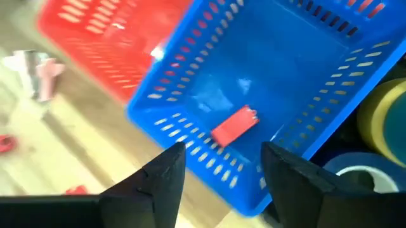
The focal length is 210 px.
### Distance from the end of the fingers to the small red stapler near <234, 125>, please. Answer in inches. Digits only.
2.0

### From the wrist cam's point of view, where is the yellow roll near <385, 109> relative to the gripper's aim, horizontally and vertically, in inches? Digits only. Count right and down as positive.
[+4.0, -0.5]

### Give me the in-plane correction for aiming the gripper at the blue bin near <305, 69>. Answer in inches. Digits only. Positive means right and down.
[+2.6, -1.2]

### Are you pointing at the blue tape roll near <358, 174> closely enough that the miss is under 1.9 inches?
No

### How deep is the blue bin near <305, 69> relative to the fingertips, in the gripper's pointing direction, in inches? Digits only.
2.6

